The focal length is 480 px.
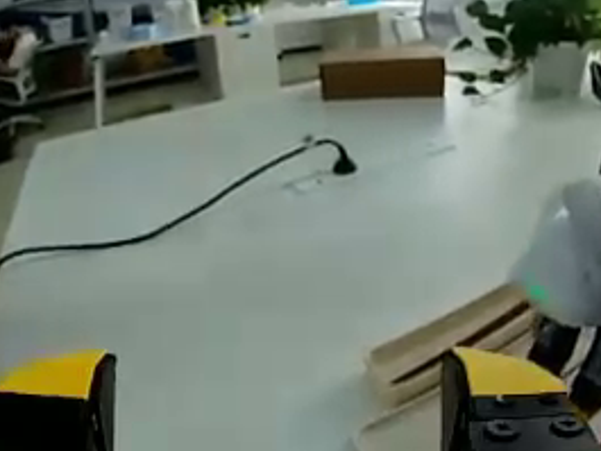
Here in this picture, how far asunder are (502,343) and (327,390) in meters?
0.157

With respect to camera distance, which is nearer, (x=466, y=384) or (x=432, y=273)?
(x=466, y=384)

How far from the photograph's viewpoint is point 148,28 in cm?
334.0

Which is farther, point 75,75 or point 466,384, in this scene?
point 75,75

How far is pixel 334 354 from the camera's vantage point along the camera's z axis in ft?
1.381

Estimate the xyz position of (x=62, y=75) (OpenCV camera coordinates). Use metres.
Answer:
(-2.883, -1.695, 5.060)

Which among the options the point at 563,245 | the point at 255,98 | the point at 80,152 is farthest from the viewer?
the point at 255,98

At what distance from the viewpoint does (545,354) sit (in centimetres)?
30.5

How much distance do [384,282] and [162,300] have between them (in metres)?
0.240

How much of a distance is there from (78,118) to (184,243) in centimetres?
447.1

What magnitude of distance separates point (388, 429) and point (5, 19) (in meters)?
6.260

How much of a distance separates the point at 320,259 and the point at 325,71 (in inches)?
26.90

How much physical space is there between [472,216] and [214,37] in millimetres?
2797

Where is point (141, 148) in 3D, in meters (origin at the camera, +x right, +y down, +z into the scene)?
(-0.336, -0.155, 0.967)

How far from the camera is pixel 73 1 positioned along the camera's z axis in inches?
191.55

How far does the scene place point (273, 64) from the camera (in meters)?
3.104

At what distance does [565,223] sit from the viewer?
0.213 m

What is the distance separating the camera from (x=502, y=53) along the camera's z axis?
956 millimetres

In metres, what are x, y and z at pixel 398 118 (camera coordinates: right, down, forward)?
(0.205, -0.219, 0.972)

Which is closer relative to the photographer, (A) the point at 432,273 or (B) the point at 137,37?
(A) the point at 432,273

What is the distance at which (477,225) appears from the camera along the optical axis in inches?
22.73

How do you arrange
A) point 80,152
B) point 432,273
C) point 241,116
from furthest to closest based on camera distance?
point 241,116 > point 80,152 > point 432,273

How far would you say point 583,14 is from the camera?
87.7 cm
